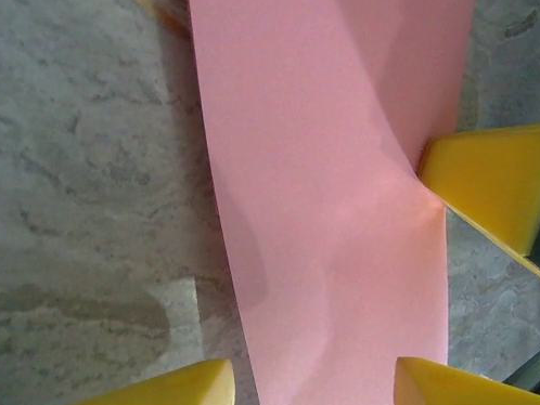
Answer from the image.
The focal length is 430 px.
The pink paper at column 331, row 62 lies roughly 7.5 cm from the fingertips.
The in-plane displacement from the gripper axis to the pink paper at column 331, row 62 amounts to 0.4 cm right and 6.2 cm up.
